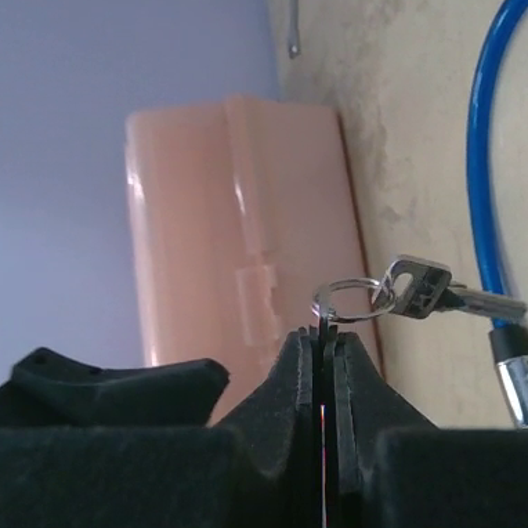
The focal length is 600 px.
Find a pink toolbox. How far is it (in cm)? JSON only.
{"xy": [239, 190], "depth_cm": 55.8}
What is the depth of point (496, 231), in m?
0.384
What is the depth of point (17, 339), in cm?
71.1
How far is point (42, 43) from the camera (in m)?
0.802
